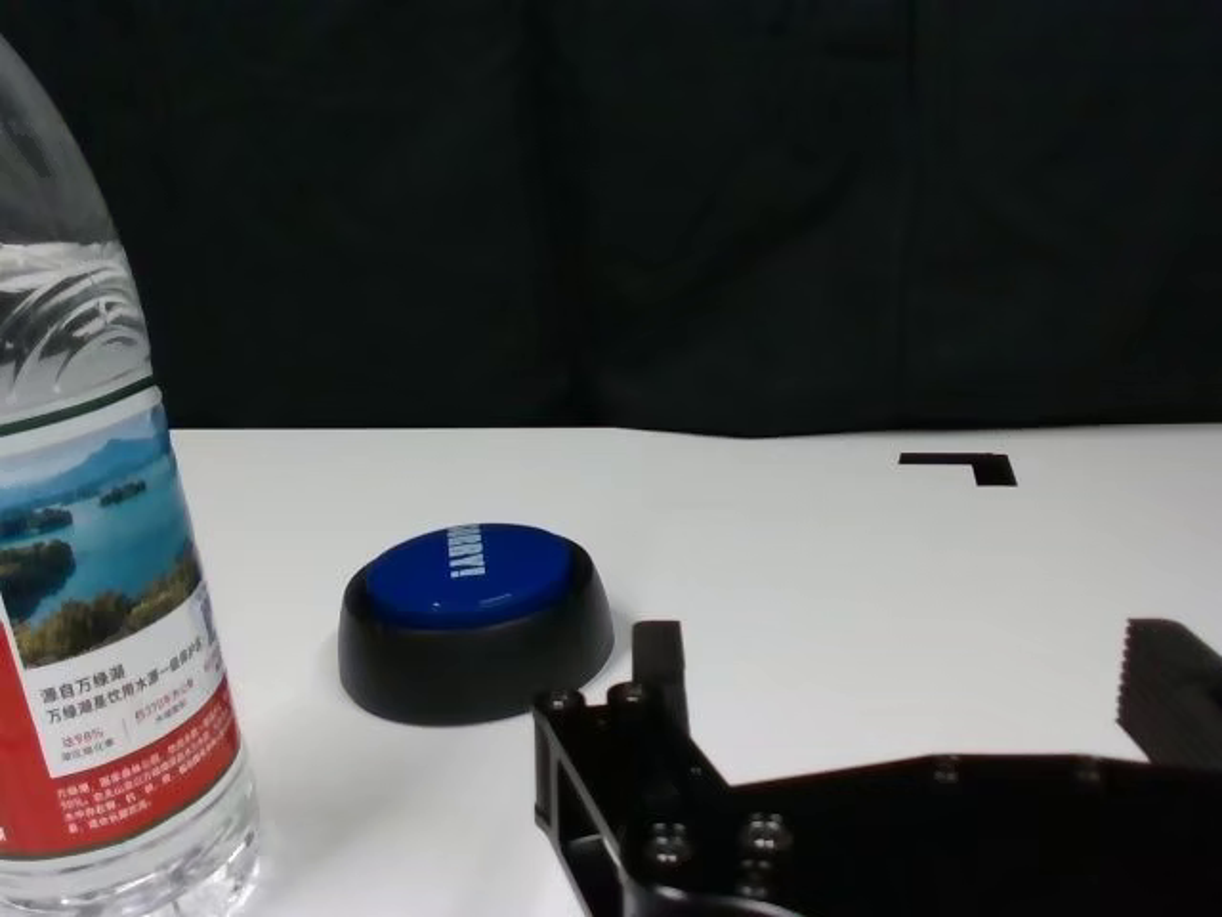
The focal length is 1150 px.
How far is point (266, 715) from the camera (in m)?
0.35
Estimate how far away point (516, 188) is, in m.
0.57
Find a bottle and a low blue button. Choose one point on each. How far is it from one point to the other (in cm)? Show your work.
Bottle: at (128, 820), depth: about 23.8 cm
Low blue button: at (461, 577), depth: about 34.4 cm
Offset across the image: about 6.6 cm
Depth offset = 34.4 - 23.8 = 10.6 cm
Distance = sqrt(offset across the image^2 + depth offset^2) = sqrt(6.6^2 + 10.6^2) = 12.5 cm
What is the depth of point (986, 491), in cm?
48.3
